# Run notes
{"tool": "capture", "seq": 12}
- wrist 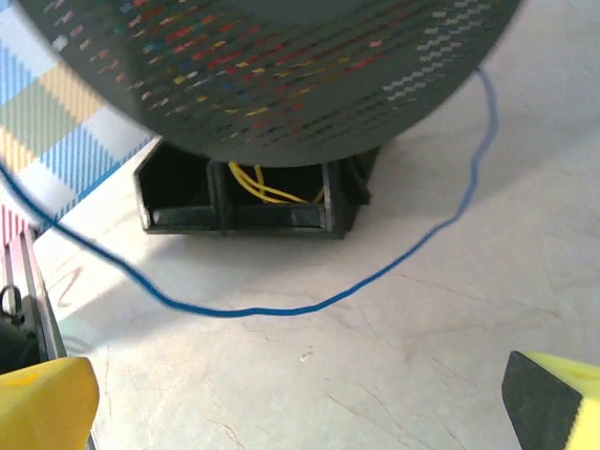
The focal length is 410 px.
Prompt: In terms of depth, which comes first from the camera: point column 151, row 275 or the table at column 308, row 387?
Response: The table at column 308, row 387

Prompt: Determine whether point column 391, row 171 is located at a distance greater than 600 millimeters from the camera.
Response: No

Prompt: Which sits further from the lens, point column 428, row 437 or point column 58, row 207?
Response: Point column 58, row 207

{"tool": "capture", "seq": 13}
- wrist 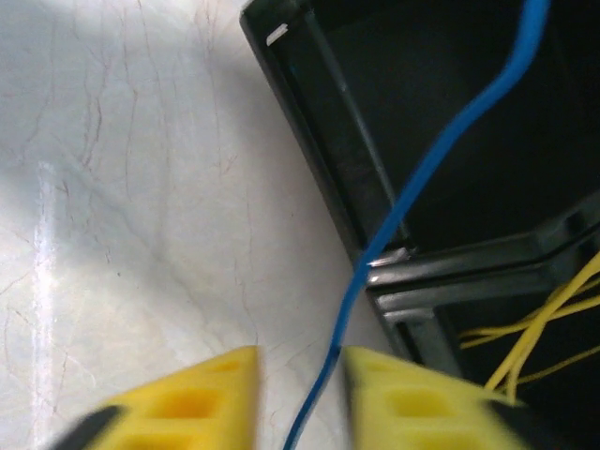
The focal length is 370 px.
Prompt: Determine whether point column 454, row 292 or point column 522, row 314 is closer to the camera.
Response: Point column 454, row 292

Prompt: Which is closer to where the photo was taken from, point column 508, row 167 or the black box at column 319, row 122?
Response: The black box at column 319, row 122

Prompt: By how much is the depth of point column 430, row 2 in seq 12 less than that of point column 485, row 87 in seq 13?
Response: 46 millimeters

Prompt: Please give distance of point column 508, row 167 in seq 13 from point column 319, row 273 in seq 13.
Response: 119 millimeters

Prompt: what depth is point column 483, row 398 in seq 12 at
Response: 228 millimeters

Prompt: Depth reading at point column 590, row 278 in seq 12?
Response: 244 millimeters

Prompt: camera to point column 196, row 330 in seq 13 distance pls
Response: 166 millimeters

